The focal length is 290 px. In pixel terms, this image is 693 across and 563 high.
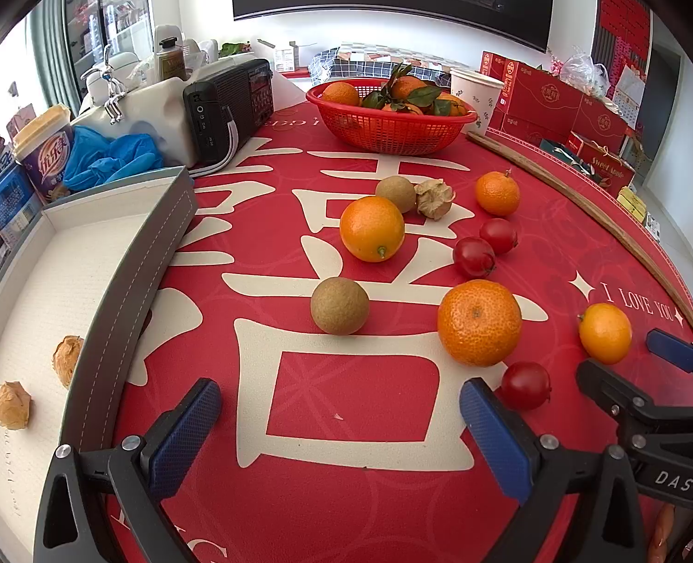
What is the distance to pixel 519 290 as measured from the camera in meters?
0.150

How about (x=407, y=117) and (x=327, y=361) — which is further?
(x=407, y=117)

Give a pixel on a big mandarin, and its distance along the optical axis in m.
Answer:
(479,322), 0.101 m

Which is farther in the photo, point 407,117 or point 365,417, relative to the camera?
point 407,117

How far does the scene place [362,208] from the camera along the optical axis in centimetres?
14.1

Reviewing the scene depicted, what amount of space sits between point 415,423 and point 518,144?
40.7 centimetres

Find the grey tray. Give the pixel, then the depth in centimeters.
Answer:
(161,244), 13.7 centimeters

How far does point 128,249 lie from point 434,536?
185 millimetres

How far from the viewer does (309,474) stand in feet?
0.294

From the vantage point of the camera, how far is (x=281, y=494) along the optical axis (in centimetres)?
8.4

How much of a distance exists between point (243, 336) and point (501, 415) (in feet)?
0.375

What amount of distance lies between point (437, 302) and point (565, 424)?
0.098 metres

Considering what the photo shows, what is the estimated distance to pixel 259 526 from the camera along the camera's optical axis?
2.91 inches

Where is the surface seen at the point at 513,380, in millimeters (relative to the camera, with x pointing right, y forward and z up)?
(71, 100, -41)

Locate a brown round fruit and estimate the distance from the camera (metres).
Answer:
[340, 306], 0.115 metres

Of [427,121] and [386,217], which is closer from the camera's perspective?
[386,217]

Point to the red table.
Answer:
(346,517)

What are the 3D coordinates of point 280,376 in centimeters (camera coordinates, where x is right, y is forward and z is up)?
(-2.8, 11.6, -4.1)

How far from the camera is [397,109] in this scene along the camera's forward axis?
205 mm

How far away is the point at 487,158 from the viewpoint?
26.9 cm

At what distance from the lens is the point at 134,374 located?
10.9 centimetres
